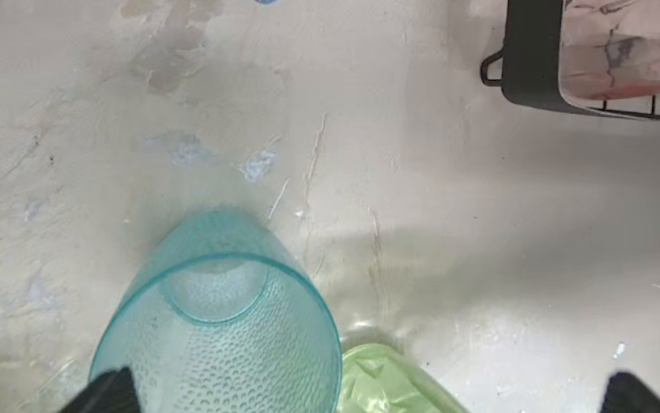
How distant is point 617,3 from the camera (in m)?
0.222

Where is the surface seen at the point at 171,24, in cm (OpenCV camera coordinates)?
(-8.1, -8.7, 26.6)

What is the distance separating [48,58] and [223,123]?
86 mm

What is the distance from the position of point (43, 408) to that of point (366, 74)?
0.732ft

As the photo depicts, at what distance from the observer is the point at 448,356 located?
333 millimetres

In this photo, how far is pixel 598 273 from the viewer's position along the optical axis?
0.346m

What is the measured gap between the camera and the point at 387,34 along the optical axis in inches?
11.33

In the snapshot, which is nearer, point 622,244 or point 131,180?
point 131,180

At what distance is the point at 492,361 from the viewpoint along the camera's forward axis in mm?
340

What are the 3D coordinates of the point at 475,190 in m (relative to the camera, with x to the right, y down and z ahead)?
(0.087, -0.010, 0.317)

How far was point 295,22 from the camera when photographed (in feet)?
0.908

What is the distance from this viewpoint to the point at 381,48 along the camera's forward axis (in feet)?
0.947

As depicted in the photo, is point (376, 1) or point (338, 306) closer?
point (376, 1)

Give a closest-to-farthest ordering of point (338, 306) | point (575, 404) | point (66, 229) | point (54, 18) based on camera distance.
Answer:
point (54, 18) < point (66, 229) < point (338, 306) < point (575, 404)

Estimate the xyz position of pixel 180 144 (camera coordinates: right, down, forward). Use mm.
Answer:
(-76, -31, 278)

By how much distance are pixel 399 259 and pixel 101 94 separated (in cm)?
17.9

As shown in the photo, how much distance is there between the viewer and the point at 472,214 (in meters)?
0.319

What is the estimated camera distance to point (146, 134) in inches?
10.80

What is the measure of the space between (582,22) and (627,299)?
19.2 cm

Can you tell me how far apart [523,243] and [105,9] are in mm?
266

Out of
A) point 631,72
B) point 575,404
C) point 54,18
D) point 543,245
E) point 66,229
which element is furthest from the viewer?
point 575,404

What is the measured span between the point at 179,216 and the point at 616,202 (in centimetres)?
27.0
